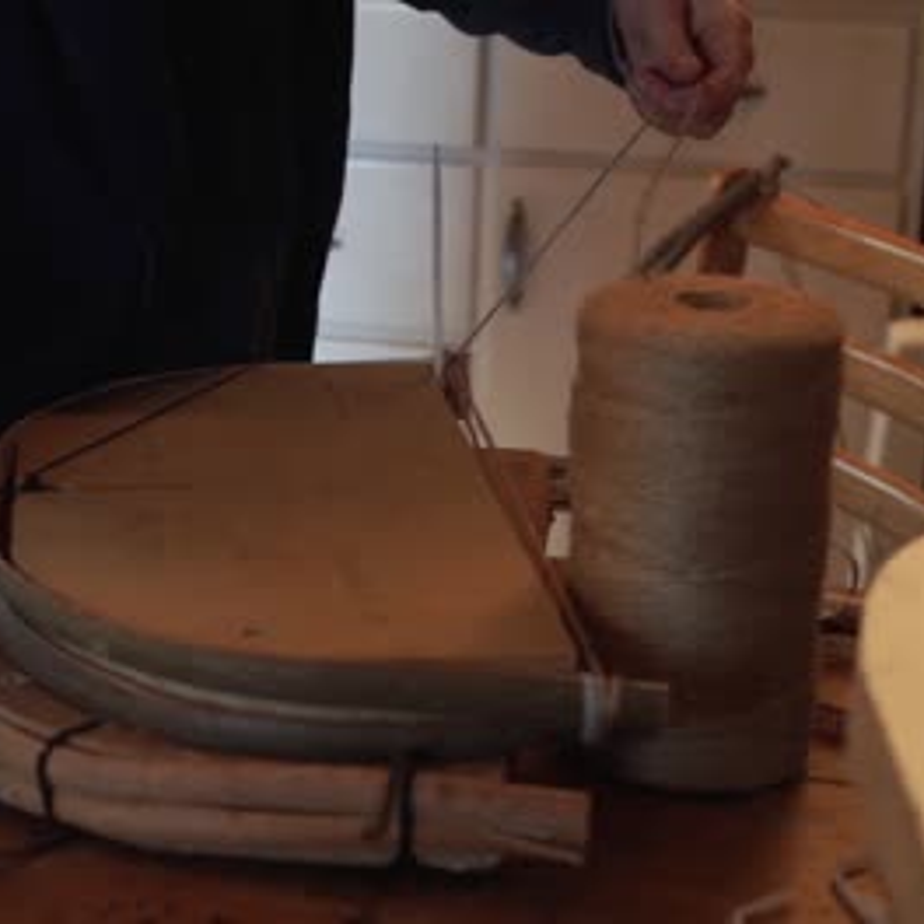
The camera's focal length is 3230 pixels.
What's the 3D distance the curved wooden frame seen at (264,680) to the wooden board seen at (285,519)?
0.18 m

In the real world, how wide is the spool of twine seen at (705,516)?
0.13 m

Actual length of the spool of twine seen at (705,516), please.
0.27 m

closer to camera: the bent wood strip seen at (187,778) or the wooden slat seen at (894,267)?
the bent wood strip

